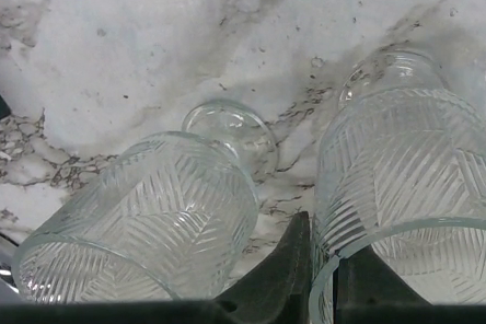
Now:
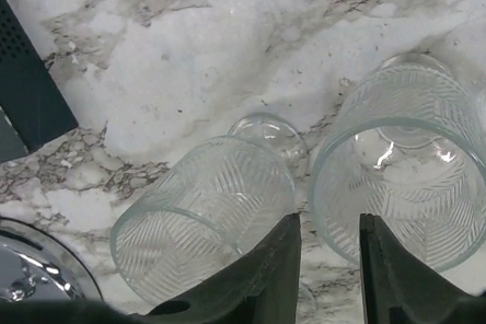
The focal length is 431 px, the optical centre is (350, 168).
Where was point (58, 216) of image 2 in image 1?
[5, 212]
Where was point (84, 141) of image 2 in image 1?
[21, 131]
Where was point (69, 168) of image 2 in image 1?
[9, 160]
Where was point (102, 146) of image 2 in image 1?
[42, 136]
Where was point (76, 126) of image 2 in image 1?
[9, 113]
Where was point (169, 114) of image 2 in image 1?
[113, 100]
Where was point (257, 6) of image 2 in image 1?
out of view
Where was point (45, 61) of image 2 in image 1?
out of view
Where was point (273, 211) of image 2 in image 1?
[222, 229]
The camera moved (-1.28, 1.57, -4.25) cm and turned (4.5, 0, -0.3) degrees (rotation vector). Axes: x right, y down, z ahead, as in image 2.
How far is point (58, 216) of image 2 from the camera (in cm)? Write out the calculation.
In image 1: (5, 212)
Lens distortion: too large to triangulate
Estimated depth ≈ 34.8 cm
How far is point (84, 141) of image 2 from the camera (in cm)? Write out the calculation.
In image 1: (21, 131)
Lens distortion: too large to triangulate
Estimated depth ≈ 30.7 cm
